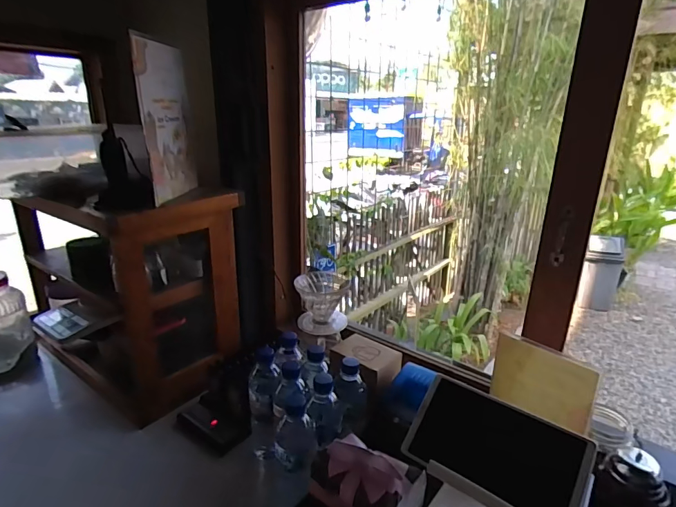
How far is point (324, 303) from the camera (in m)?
0.79
